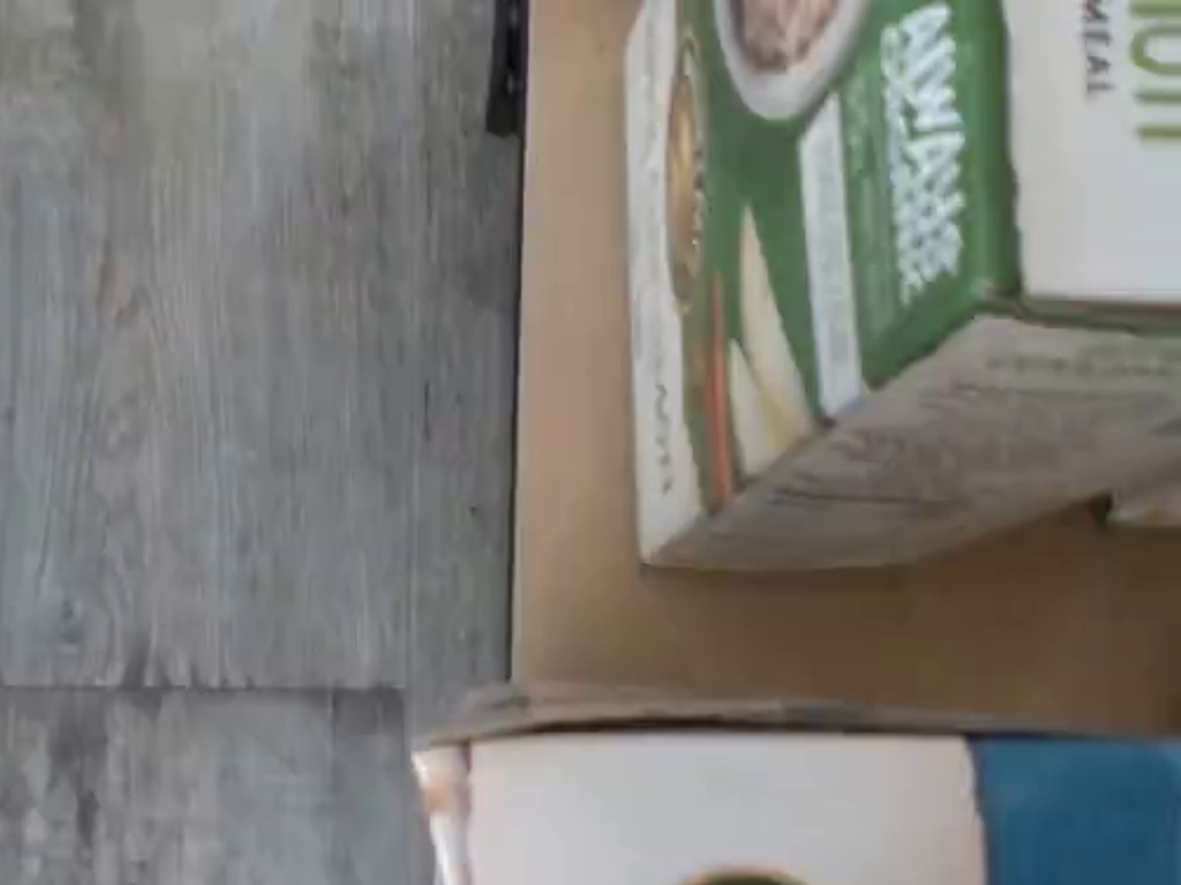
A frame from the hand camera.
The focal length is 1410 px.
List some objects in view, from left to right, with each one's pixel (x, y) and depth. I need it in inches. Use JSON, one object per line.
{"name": "black plastic part", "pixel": [508, 66], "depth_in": 15.8}
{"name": "green and white box", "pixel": [907, 273], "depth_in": 6.0}

